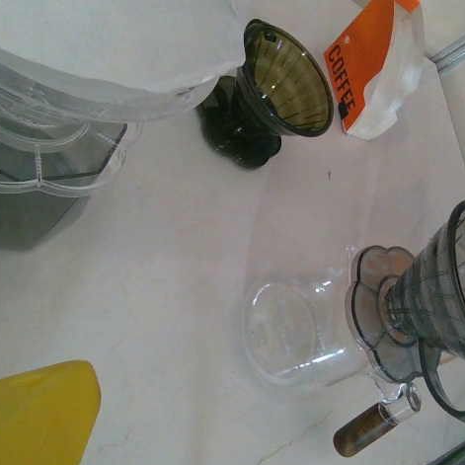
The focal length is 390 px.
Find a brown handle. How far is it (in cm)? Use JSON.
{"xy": [369, 425], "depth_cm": 28.6}
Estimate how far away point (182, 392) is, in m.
0.273
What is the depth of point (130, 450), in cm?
24.1
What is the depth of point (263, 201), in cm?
38.1
